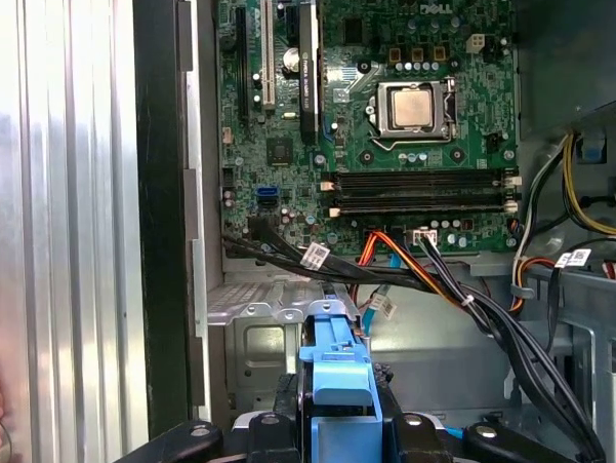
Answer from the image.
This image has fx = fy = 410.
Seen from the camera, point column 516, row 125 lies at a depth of 34.3 cm.
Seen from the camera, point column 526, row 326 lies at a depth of 29.3 cm.
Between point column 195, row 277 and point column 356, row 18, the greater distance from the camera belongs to point column 356, row 18.
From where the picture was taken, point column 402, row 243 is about 30.1 cm away.
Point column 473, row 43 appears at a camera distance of 32.6 cm.
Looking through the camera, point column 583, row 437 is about 22.5 cm away.
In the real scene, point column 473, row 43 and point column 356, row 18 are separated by 9.7 cm, point to point.
